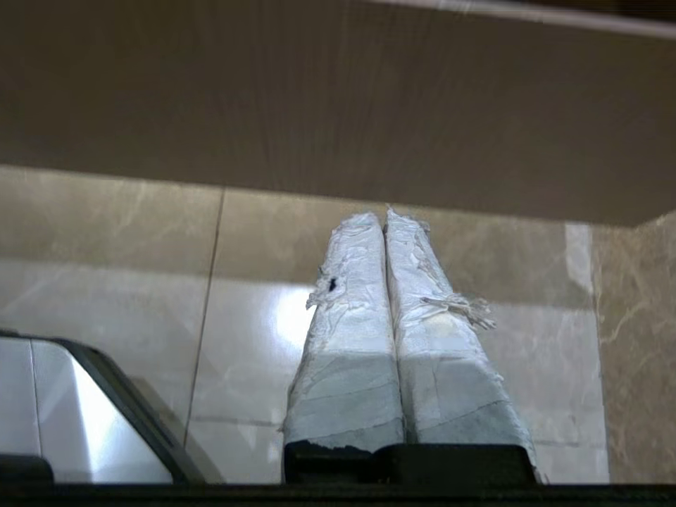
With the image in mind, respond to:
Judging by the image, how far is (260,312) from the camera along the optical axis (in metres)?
0.622

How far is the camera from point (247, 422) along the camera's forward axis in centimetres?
58.6

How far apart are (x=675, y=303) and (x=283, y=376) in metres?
0.488

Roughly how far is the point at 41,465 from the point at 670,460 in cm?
63.7

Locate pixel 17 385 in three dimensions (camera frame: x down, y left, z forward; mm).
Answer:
(105, 254, 357)

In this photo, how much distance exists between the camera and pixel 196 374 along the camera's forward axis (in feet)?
1.955

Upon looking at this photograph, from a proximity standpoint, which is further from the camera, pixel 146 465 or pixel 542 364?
pixel 542 364

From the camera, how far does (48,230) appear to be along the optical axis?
0.632 meters

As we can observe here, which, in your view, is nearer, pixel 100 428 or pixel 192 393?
pixel 100 428

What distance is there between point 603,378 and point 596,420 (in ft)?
0.191

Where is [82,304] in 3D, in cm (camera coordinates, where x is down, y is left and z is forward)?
(6.9, 34.4, 60.9)

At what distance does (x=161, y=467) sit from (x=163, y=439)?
24 millimetres

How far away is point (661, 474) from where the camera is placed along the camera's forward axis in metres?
0.526

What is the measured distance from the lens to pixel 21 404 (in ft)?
1.160

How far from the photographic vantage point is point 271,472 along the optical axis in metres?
0.576

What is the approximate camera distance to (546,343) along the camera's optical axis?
63.7cm

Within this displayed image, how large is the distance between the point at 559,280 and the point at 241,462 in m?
0.512

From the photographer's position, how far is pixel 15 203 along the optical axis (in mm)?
640

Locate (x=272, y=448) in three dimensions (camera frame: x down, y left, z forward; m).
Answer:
(0.251, 0.085, 0.580)

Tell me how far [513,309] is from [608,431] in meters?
0.208

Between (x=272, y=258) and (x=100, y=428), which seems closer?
(x=100, y=428)
